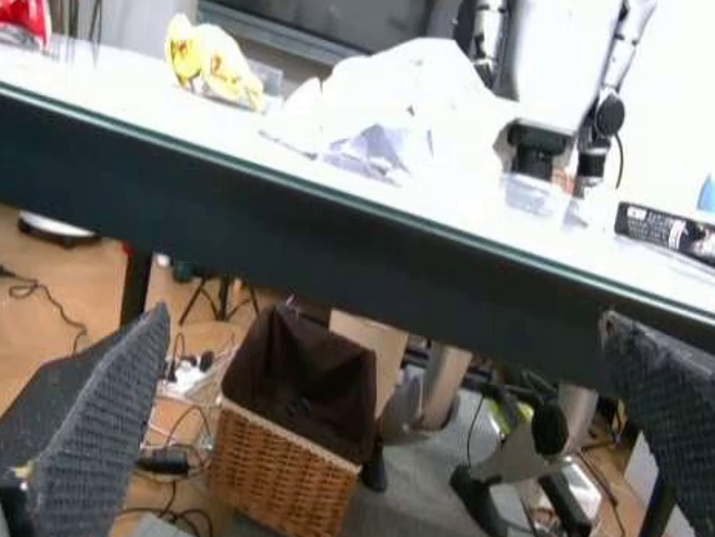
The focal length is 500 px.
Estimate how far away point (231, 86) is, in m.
0.463
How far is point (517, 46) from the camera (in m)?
1.043
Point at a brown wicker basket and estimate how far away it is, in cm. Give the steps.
Pixel: (285, 480)
Endpoints: (214, 447), (343, 512)
Apparent size = sqrt((343 - 214)**2 + (512 - 447)**2) = 144 px
Actual size ~ 29.1 cm
Distance = focal length * actual size / apparent size = 500 * 29.1 / 144 = 101.0 cm
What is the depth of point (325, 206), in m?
0.231
